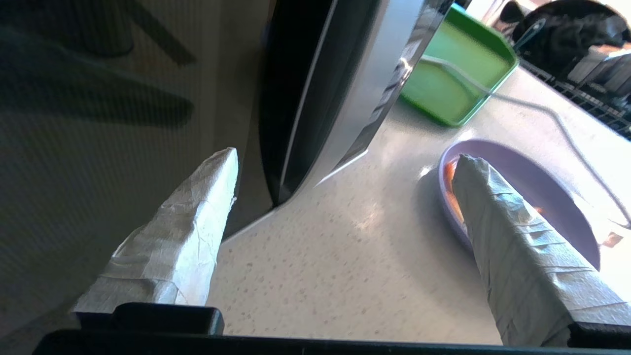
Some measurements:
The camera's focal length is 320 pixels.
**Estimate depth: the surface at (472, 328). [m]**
0.270

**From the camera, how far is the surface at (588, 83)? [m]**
1.050

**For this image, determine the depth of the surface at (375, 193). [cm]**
32.9

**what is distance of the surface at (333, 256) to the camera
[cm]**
27.0

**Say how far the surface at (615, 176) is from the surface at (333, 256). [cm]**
56.9

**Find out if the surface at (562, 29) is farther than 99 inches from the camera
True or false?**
false

